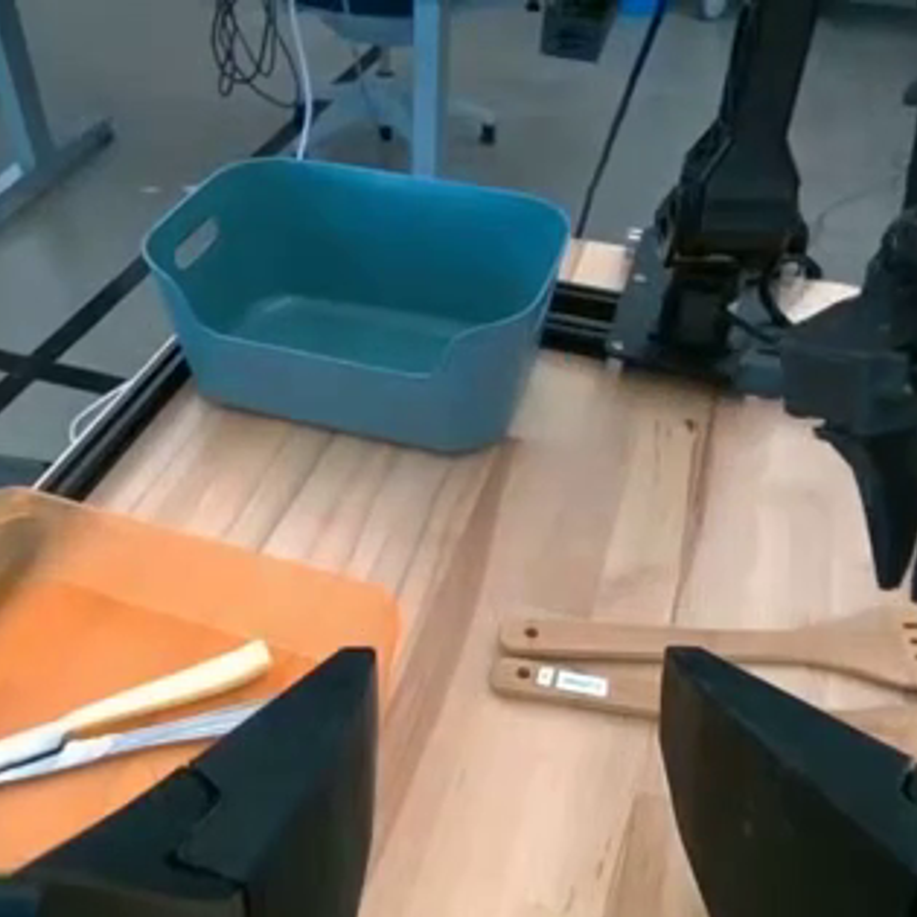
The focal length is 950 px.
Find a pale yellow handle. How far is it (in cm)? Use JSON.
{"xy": [228, 671], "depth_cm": 51.1}
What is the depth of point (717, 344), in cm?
71.8
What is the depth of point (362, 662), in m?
0.102
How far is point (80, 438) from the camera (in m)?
0.647
